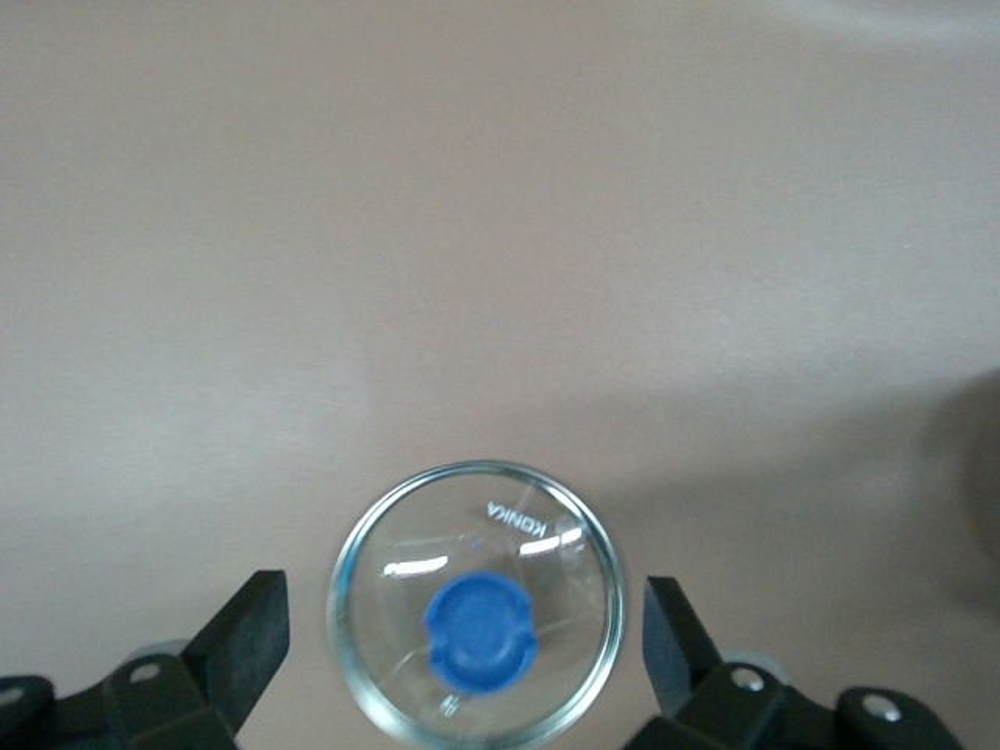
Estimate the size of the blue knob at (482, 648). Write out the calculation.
True span ~ 5.9 cm
Endpoints: (473, 574), (488, 692)
Span in the image = sqrt((488 - 473)**2 + (692 - 574)**2) = 119 px
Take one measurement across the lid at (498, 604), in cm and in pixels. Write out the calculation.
True span ~ 17.6 cm
Endpoints: (328, 604), (622, 604)
Span in the image = 622 - 328 = 294 px
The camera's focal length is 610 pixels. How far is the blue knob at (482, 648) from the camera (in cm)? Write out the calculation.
Depth = focal length * true span / span in the image = 610 * 5.9 / 119 = 30.2 cm
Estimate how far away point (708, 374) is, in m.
0.378
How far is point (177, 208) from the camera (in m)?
0.368
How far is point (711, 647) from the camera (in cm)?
11.8
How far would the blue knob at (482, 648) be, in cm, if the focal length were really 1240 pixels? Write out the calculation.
Depth = focal length * true span / span in the image = 1240 * 5.9 / 119 = 61.5 cm
